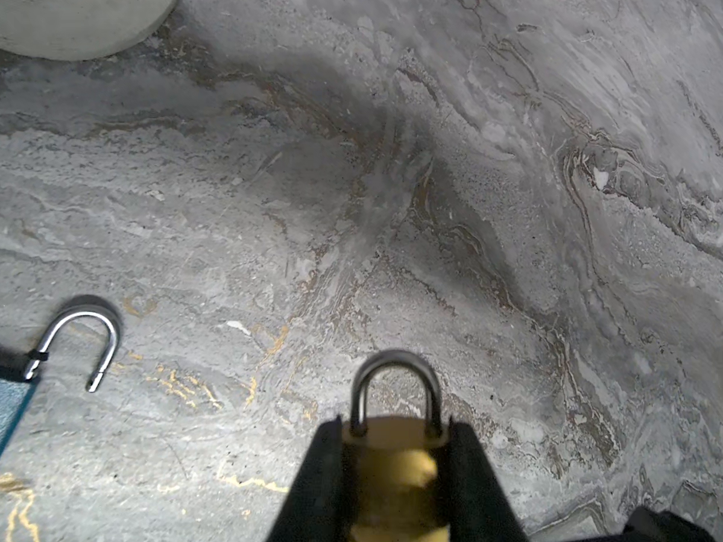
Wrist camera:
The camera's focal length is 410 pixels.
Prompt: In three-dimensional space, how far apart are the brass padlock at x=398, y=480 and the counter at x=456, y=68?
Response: ~28.1 centimeters

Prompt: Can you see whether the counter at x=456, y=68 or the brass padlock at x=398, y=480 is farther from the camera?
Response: That would be the counter.

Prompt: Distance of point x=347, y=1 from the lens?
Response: Point x=347, y=1 sits about 25.0 centimeters away.

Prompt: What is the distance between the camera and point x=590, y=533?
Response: About 37.3 centimeters.

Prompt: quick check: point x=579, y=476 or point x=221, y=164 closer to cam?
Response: Point x=221, y=164, by the look of it.

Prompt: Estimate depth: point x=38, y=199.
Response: 20.7 centimeters from the camera.

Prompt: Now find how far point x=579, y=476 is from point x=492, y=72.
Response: Around 33.5 centimeters.

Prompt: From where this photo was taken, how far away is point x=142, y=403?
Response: Somewhere near 23.3 centimeters.

